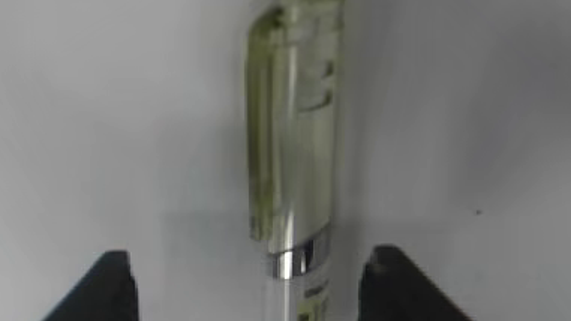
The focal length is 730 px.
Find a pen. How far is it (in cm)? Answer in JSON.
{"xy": [297, 35], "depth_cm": 11.3}
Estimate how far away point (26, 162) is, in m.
0.141
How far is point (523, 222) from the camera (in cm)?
13.6
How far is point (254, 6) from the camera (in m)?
0.124
